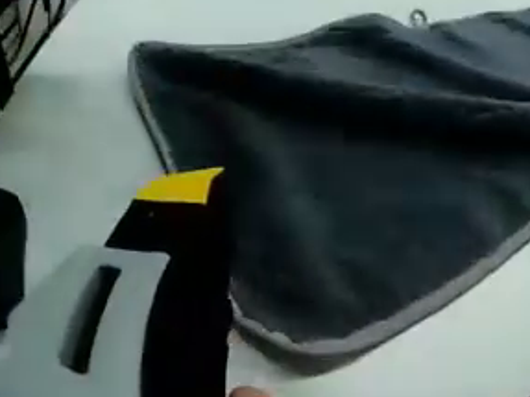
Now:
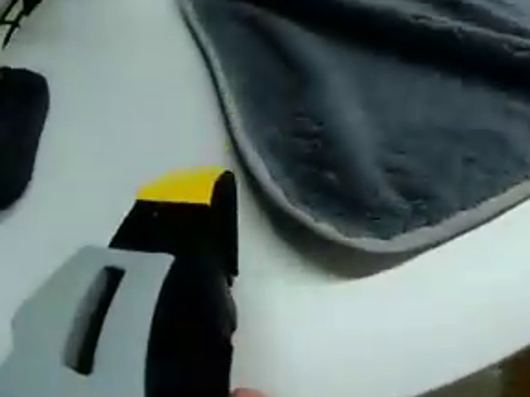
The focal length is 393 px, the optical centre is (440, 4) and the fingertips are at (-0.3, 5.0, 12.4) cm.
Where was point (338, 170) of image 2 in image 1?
[290, 271]
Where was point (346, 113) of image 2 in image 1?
[296, 206]
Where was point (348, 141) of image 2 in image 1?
[298, 237]
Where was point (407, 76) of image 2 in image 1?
[359, 156]
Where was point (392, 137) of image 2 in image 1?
[343, 227]
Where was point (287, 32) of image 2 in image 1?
[237, 119]
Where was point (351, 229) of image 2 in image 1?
[306, 333]
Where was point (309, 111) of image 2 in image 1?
[260, 209]
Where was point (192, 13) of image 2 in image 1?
[147, 107]
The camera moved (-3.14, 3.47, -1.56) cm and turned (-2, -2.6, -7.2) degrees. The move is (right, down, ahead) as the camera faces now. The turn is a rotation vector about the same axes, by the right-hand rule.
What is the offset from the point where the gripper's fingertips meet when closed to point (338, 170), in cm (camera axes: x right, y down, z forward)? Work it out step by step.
Match in image 1: (290, 271)
Lens distortion: too large to triangulate
Estimated depth ≈ 17.0 cm
Right of the camera ≈ -4.9 cm
Down from the camera ≈ 7.8 cm
From the fingertips = (right, down, depth) − fingertips = (-4.9, 7.8, 17.0) − (-0.3, 5.0, 12.4) = (-4.6, 2.8, 4.6) cm
Between the fingers? no
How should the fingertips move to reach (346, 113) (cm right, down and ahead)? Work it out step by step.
Match in image 1: (296, 206)
Lens distortion: too large to triangulate
Estimated depth ≈ 21.0 cm
Right of the camera ≈ -5.3 cm
Down from the camera ≈ 6.1 cm
From the fingertips = (right, down, depth) − fingertips = (-5.3, 6.1, 21.0) − (-0.3, 5.0, 12.4) = (-5.0, 1.1, 8.6) cm
Between the fingers? no
